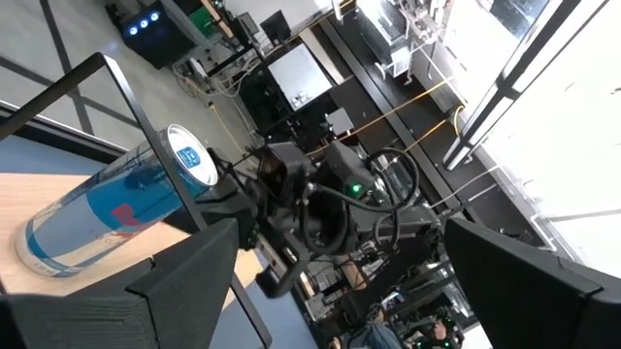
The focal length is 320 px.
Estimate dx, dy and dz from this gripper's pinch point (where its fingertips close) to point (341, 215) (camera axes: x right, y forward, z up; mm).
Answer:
(21, 253, -25)

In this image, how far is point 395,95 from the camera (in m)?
4.240

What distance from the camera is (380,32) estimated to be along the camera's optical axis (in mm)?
3892

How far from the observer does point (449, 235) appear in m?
0.105

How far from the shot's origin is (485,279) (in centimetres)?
8.6

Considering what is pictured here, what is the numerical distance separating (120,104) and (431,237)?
90.37 inches

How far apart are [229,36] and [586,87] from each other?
3060 mm

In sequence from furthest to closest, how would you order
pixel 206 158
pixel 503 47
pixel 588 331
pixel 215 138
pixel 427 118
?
pixel 427 118 > pixel 215 138 > pixel 503 47 > pixel 206 158 > pixel 588 331

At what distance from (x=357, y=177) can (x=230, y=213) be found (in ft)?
0.479

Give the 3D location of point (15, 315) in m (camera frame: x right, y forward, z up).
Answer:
(-0.034, 0.035, -0.016)

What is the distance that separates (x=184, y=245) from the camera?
8.2cm

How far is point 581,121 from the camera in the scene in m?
2.566

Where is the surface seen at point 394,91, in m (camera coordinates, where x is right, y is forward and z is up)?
(1.092, 4.242, 1.158)

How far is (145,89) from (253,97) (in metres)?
1.862

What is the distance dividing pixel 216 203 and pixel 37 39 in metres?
2.161

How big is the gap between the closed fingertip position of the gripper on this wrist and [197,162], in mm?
162

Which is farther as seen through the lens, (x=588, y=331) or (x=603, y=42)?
(x=603, y=42)

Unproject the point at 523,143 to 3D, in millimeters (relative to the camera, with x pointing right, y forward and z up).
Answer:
(2284, 3389, 362)

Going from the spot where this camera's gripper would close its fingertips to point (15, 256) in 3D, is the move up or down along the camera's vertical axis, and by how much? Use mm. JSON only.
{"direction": "down", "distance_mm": 35}

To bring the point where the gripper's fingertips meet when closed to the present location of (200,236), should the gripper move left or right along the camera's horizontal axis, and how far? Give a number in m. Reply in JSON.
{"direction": "left", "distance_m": 0.042}

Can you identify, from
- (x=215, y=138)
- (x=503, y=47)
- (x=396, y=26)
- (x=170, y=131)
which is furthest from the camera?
(x=396, y=26)

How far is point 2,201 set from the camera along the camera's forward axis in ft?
0.739

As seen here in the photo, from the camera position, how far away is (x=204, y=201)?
0.959 ft

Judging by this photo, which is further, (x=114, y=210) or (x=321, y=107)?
(x=321, y=107)

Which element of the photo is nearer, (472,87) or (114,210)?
(114,210)

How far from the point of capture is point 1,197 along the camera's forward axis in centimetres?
22.6

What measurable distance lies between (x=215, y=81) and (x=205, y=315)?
403.6 centimetres
